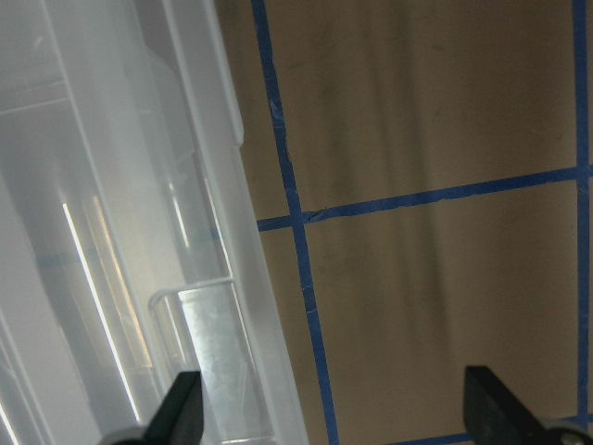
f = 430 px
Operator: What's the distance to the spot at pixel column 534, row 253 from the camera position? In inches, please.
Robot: The spot at pixel column 534, row 253 sits about 14.4 in away.
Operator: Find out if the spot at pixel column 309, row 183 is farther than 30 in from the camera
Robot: No
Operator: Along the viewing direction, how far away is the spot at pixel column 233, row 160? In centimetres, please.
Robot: Its depth is about 18.9 cm.
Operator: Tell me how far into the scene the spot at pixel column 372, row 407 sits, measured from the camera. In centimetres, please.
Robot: It's about 40.4 cm away.
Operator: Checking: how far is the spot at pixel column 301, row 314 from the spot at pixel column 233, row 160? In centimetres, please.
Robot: Best guess: 22.1 cm.
